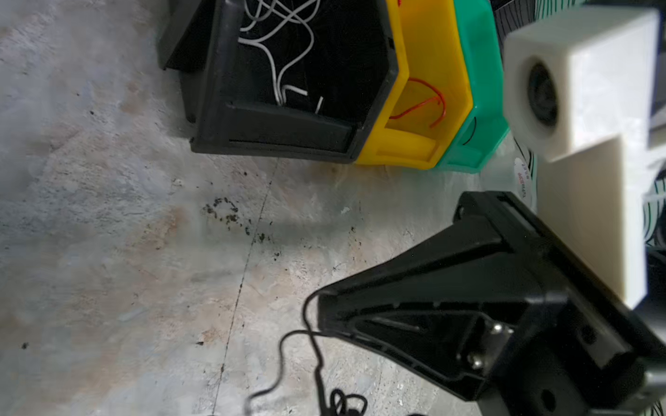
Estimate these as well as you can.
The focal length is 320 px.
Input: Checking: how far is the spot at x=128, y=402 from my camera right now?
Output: Its depth is about 0.141 metres.
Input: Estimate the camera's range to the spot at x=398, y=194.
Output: Roughly 0.330 metres from the viewpoint.
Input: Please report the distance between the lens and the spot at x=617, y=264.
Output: That's 0.097 metres.
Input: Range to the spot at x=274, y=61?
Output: It's about 0.242 metres away.
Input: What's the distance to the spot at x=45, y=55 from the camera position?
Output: 0.153 metres from the camera.
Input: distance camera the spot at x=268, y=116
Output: Close to 0.179 metres.
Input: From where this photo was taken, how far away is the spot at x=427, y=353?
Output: 0.135 metres, roughly.
